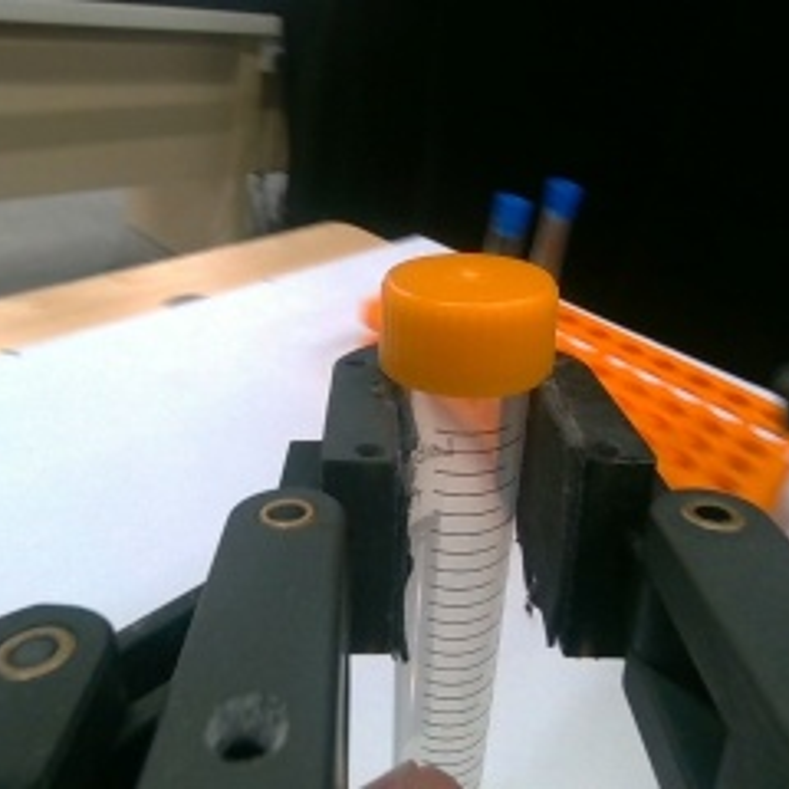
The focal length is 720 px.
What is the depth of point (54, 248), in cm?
209.9
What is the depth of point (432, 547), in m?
0.102
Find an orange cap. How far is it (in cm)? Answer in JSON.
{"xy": [465, 304], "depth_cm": 8.8}
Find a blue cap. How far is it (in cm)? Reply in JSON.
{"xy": [563, 195], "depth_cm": 42.1}
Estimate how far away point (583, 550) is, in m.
0.081
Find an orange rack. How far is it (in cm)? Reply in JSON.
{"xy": [708, 419], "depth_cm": 38.3}
